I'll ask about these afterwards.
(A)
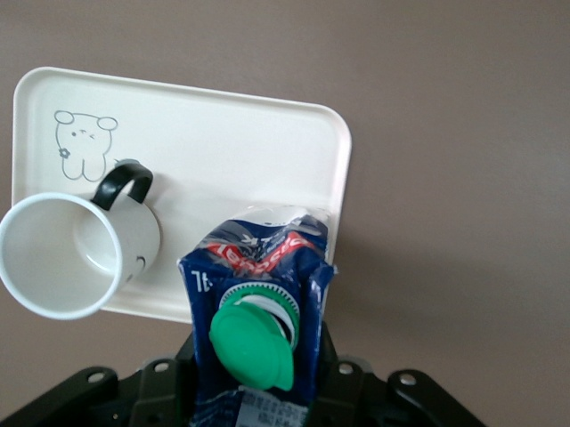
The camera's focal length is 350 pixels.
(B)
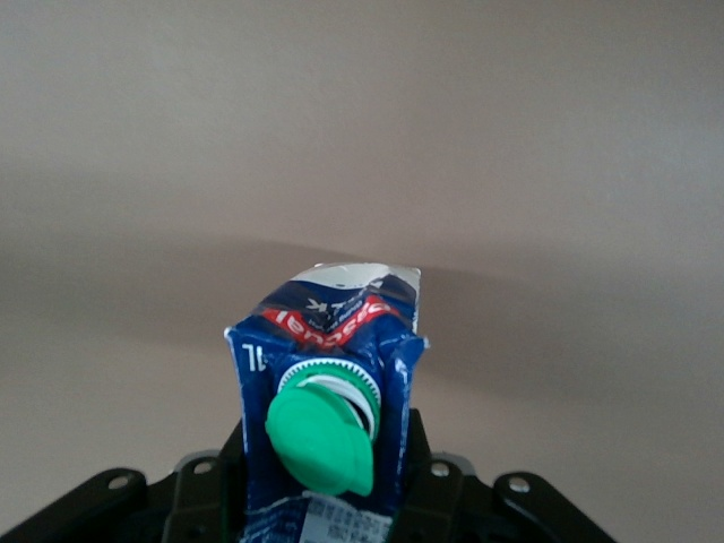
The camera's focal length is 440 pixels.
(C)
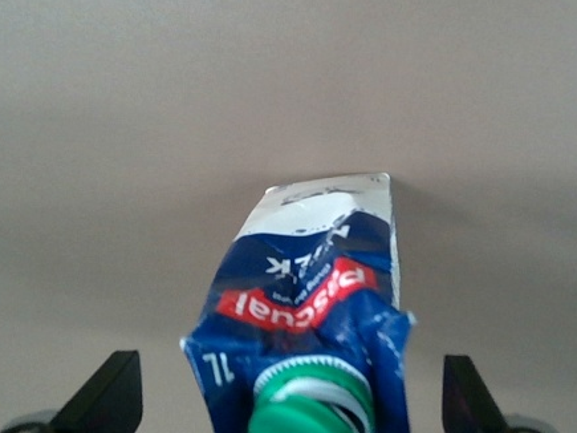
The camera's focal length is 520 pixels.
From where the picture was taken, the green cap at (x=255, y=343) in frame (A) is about 4.8 in away.
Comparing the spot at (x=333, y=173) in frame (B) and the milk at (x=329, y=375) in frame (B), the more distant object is the spot at (x=333, y=173) in frame (B).
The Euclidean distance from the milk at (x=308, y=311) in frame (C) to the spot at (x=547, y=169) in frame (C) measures 8.1 in.
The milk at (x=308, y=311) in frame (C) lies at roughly 5.8 in from the camera.
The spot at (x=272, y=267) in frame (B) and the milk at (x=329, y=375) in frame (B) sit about 9.7 in from each other.
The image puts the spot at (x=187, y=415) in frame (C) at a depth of 14.3 in.
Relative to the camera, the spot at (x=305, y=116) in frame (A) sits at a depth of 12.3 in.
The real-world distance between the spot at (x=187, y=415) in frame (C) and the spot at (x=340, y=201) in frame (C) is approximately 8.8 in.
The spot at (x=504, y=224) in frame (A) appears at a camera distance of 12.6 in.
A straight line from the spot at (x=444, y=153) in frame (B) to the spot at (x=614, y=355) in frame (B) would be 8.8 in long.
